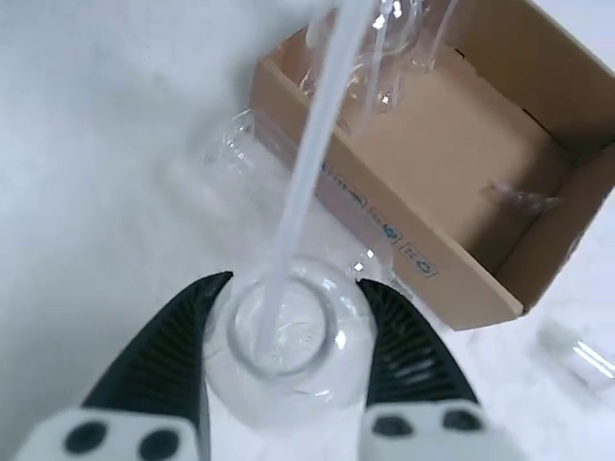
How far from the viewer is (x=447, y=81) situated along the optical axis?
0.27m

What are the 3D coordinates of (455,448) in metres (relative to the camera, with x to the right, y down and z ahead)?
(0.023, 0.037, 0.073)

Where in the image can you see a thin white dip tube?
(307, 163)

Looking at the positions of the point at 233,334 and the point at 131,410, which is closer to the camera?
the point at 131,410

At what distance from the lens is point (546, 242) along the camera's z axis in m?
0.22

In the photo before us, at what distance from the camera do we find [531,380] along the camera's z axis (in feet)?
0.71

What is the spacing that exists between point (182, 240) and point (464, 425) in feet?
0.54

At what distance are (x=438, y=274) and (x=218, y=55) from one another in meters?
0.17

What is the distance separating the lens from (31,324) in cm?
18.7

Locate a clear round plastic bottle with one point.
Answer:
[289,359]

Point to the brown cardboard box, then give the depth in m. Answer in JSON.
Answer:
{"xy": [385, 231], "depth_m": 0.217}

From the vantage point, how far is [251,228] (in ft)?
0.71

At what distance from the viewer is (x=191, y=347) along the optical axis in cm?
9.7

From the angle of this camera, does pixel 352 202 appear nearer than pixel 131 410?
No

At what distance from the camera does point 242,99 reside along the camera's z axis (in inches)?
9.54

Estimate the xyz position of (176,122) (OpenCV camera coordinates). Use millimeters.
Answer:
(-75, -58, 231)

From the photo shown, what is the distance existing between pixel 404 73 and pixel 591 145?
12.3cm

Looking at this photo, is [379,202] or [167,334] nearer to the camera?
[167,334]

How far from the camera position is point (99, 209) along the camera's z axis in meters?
0.21

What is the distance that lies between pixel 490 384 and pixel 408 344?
0.453 feet
